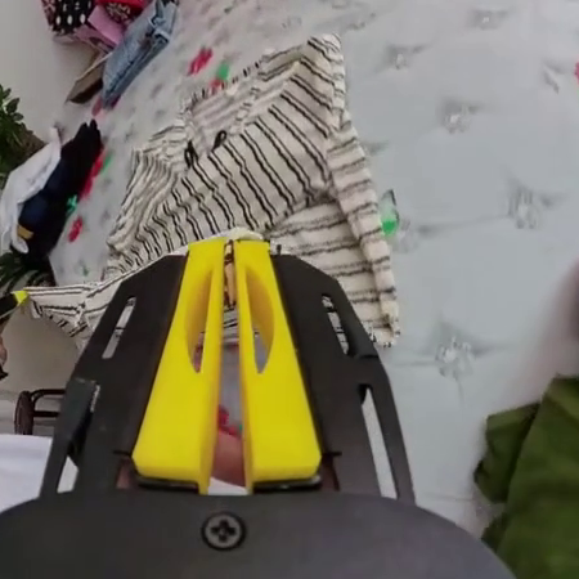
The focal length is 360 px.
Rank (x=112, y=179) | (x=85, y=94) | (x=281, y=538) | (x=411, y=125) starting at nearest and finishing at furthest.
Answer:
(x=281, y=538), (x=411, y=125), (x=112, y=179), (x=85, y=94)

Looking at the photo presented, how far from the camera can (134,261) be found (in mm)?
788

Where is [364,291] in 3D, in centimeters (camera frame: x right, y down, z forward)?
(9.5, 0.3, 45.8)

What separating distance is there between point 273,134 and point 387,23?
29.1cm

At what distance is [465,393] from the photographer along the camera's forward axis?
367 millimetres

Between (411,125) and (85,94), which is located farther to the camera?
(85,94)

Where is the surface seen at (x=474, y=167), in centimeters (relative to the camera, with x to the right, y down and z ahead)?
(23.2, -13.9, 41.0)

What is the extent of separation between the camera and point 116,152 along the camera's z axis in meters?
1.064

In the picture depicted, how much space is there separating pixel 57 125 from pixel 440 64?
206.8cm

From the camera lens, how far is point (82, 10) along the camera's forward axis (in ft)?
3.910

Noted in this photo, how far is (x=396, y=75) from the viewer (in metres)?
0.497

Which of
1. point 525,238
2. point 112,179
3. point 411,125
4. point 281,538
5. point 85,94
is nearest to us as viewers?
point 281,538

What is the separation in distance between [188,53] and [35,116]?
133.8cm

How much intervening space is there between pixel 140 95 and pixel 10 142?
733 mm

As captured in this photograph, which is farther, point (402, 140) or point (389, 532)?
point (402, 140)

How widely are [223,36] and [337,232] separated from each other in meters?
0.750

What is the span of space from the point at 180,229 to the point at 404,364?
0.506 m

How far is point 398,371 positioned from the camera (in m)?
0.412

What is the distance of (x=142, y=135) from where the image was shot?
3.212 feet

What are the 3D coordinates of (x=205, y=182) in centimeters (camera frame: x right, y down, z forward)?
(-16.4, -21.5, 69.4)

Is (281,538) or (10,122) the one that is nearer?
(281,538)

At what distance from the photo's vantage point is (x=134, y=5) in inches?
46.99

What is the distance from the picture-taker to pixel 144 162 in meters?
0.893
